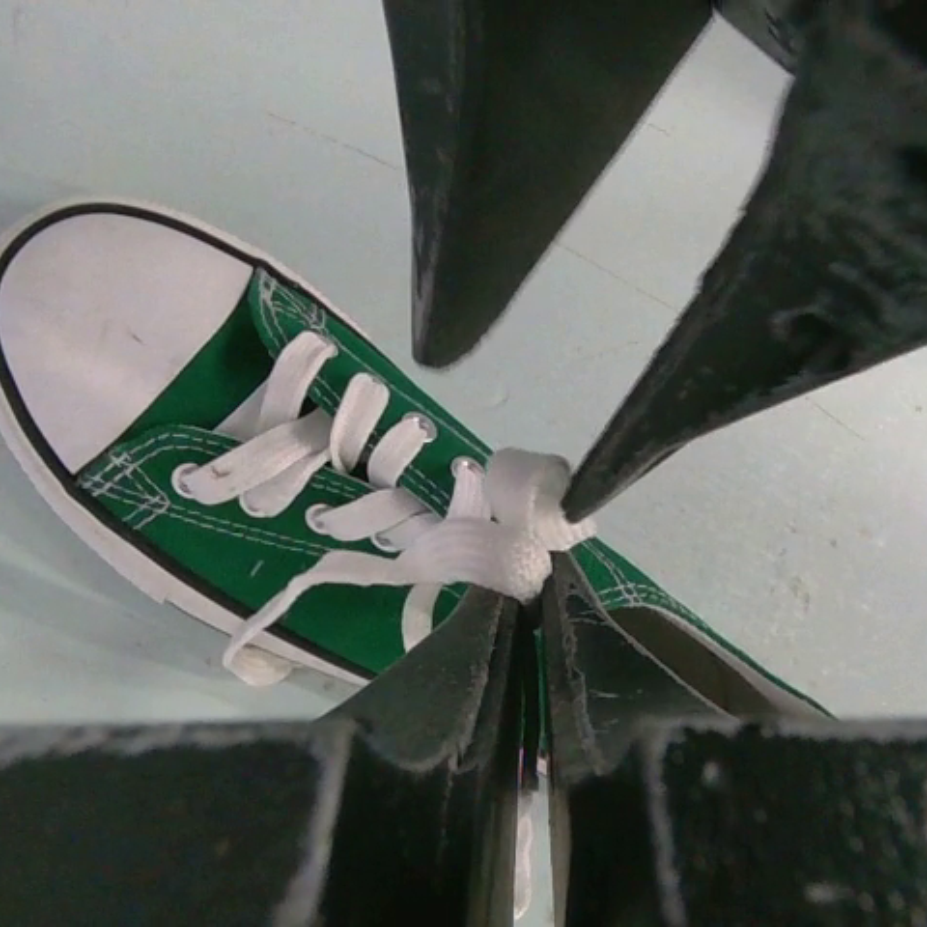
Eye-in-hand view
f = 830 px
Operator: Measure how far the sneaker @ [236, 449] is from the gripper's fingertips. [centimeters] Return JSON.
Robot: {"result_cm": 9}
